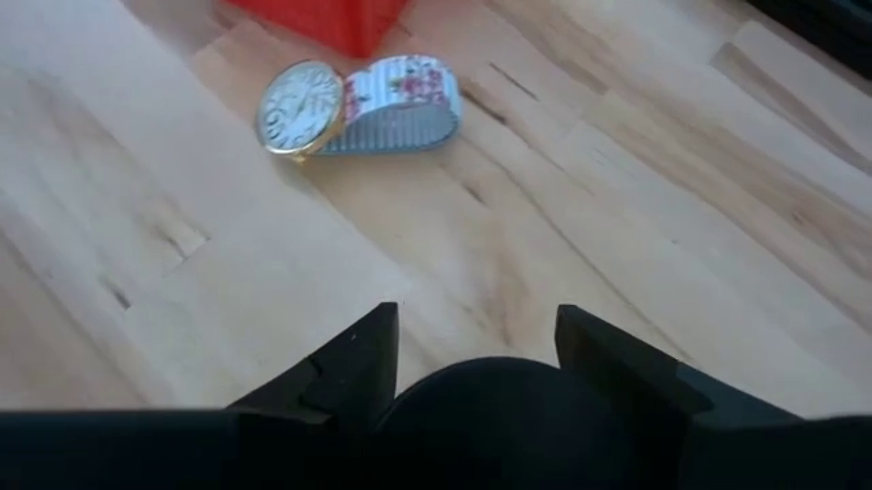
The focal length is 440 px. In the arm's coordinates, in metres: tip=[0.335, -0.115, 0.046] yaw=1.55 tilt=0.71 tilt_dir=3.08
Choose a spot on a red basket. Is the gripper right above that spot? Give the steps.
Red basket: pixel (349, 25)
Where the gripper would land: (458, 351)
Error right in the picture ≈ -0.046 m
Error up in the picture ≈ 0.127 m
Picture right, in the arm's axes = (cos(yaw), sin(yaw)) = (cos(1.55), sin(1.55)) = (0.021, 1.000)
Picture up, in the arm's axes = (-sin(yaw), cos(yaw)) = (-1.000, 0.021)
Move = error right × picture right + error up × picture up = -0.046 × (0.021, 1.000) + 0.127 × (-1.000, 0.021) = (-0.128, -0.043) m
Target = tip + move = (0.335, -0.115) + (-0.128, -0.043) = (0.207, -0.158) m
Length of the move = √((-0.128)² + (-0.043)²) = 0.135 m
Lined up (within 0.02 m)? 0.135 ≥ 0.02, so no
